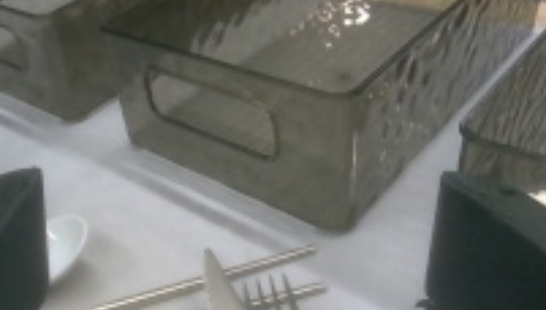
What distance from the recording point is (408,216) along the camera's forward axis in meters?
0.294

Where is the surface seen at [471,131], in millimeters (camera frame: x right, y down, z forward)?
(66, -8, 213)

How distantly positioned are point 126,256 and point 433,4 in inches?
12.72

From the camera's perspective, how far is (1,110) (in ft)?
1.289

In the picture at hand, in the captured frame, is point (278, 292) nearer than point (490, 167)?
No

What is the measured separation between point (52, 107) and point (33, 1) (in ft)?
0.494

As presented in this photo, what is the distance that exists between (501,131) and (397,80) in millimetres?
47

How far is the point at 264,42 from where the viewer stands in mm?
439

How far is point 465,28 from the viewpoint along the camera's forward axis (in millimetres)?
322

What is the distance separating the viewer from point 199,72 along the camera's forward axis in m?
0.275

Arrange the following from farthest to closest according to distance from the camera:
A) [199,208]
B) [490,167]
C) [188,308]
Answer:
[199,208]
[188,308]
[490,167]

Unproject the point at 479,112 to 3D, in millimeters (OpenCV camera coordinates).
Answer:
(73, -15, 227)

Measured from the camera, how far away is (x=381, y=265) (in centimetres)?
26.8

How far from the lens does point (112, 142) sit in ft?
1.168

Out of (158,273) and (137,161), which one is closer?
(158,273)

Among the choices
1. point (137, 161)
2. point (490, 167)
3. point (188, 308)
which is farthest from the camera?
point (137, 161)

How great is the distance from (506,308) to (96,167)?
288 mm

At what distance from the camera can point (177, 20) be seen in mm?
358

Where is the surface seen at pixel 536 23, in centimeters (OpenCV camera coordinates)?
(18.3, -9.3, 45.0)

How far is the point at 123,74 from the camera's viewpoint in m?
0.318

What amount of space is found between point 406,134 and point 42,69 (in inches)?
8.71

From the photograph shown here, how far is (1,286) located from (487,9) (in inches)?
12.72

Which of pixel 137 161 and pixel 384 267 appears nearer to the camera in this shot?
pixel 384 267
